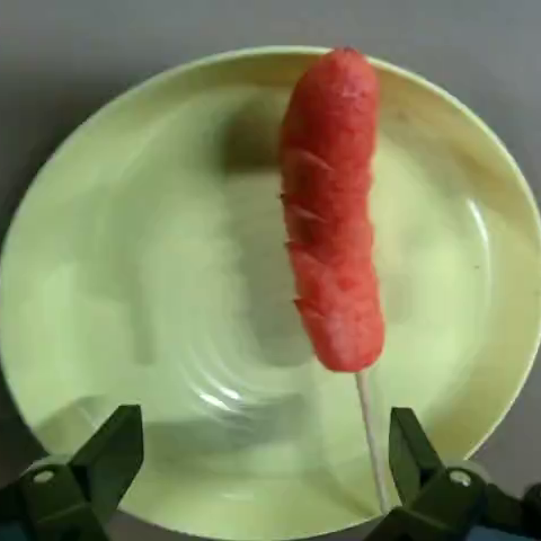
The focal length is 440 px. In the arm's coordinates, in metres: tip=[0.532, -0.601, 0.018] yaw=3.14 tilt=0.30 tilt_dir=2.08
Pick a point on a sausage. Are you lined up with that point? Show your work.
Sausage: pixel (338, 214)
Where the gripper would land: (264, 388)
Offset right in the picture ≈ 0.022 m
Offset up in the picture ≈ 0.076 m
Picture right, in the arm's axes = (cos(yaw), sin(yaw)) = (cos(3.14), sin(3.14)) = (-1.000, 0.002)
Picture up, in the arm's axes = (-sin(yaw), cos(yaw)) = (-0.002, -1.000)
Move = offset right · picture right + offset up · picture up = 0.022 · (-1.000, 0.002) + 0.076 · (-0.002, -1.000) = (-0.022, -0.076) m
Target = tip + move = (0.532, -0.601) + (-0.022, -0.076) = (0.510, -0.677) m
Distance to move = √((-0.022)² + (-0.076)²) = 0.079 m
Lined up (within 0.02 m)? 0.079 ≥ 0.02, so no
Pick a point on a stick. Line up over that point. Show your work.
Stick: pixel (370, 434)
Where the gripper would land: (264, 388)
Offset right in the picture ≈ 0.041 m
Offset up in the picture ≈ -0.019 m
Picture right, in the arm's axes = (cos(yaw), sin(yaw)) = (cos(3.14), sin(3.14)) = (-1.000, 0.002)
Picture up, in the arm's axes = (-sin(yaw), cos(yaw)) = (-0.002, -1.000)
Move = offset right · picture right + offset up · picture up = 0.041 · (-1.000, 0.002) + (-0.019) · (-0.002, -1.000) = (-0.041, 0.019) m
Target = tip + move = (0.532, -0.601) + (-0.041, 0.019) = (0.491, -0.582) m
Distance to move = √((-0.041)² + 0.019²) = 0.045 m
Lined up before moving (within 0.02 m)? 0.045 ≥ 0.02, so no
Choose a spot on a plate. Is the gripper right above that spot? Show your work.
Plate: pixel (98, 259)
Where the gripper would land: (264, 388)
Offset right in the picture ≈ -0.053 m
Offset up in the picture ≈ 0.057 m
Picture right, in the arm's axes = (cos(yaw), sin(yaw)) = (cos(3.14), sin(3.14)) = (-1.000, 0.002)
Picture up, in the arm's axes = (-sin(yaw), cos(yaw)) = (-0.002, -1.000)
Move = offset right · picture right + offset up · picture up = -0.053 · (-1.000, 0.002) + 0.057 · (-0.002, -1.000) = (0.053, -0.057) m
Target = tip + move = (0.532, -0.601) + (0.053, -0.057) = (0.585, -0.658) m
Distance to move = √(0.053² + (-0.057)²) = 0.078 m
Lined up (within 0.02 m)? 0.078 ≥ 0.02, so no
